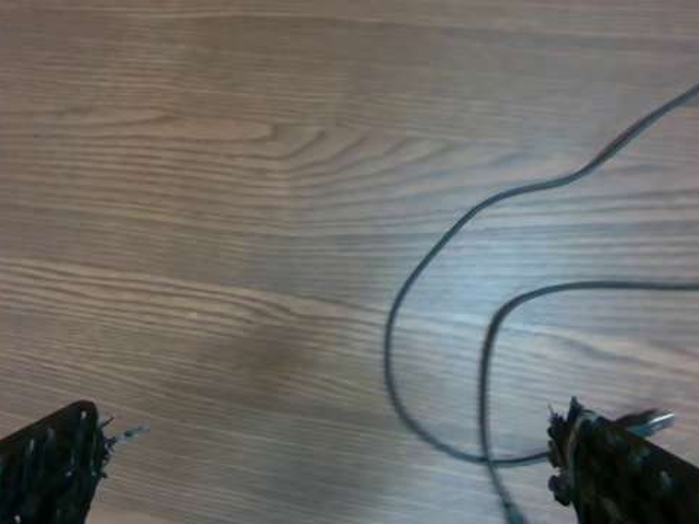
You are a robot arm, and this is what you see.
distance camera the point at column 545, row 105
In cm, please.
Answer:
33.5 centimetres
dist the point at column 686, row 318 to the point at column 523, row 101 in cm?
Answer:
18.0 centimetres
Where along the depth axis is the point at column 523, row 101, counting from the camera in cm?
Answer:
33.7 centimetres
